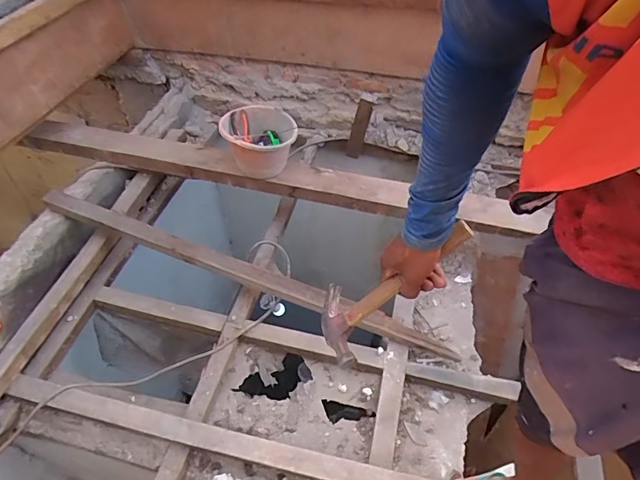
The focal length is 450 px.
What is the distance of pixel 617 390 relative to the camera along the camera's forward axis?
531mm

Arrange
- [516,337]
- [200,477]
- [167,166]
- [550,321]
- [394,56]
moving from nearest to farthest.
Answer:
[550,321] → [200,477] → [167,166] → [394,56] → [516,337]

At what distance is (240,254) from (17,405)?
64.33 inches

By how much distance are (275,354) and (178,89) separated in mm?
1277

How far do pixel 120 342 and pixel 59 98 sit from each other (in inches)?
39.45

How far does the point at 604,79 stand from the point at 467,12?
0.145 m

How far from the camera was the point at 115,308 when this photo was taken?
1446 millimetres

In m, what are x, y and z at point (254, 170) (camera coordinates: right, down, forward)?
(-0.224, -0.237, 1.519)

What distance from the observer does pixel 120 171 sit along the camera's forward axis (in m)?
1.651

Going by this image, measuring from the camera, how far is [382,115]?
6.043ft

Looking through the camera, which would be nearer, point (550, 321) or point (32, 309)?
point (550, 321)

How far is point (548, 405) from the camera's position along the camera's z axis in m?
0.627

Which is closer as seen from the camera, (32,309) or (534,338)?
(534,338)

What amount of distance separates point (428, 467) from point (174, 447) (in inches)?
25.21

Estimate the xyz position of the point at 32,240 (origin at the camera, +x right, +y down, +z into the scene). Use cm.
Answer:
(-88.3, 0.3, 137.4)

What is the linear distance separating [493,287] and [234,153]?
1517mm

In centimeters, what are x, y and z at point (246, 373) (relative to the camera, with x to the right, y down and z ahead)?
(-21.8, 39.7, 133.2)

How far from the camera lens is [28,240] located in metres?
1.380

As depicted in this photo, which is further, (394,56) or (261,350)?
(394,56)

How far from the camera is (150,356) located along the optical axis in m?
1.569

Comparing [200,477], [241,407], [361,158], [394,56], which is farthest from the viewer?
[361,158]

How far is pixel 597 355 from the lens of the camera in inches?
20.97

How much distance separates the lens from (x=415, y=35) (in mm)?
1678
